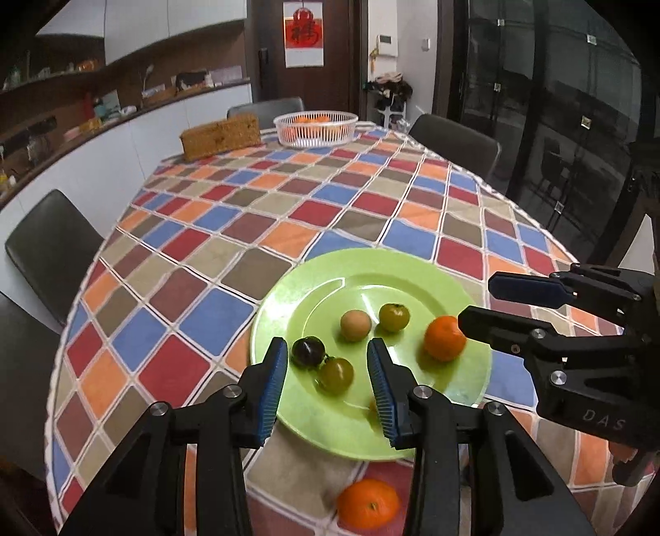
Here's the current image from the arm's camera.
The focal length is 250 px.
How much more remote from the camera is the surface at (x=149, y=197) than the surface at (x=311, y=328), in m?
~0.265 m

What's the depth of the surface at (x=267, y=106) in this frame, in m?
~0.927 m

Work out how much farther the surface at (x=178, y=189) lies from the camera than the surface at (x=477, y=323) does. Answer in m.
~0.385 m

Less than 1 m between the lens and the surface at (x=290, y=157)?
yes

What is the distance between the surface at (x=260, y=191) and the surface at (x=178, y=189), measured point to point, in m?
~0.237 m

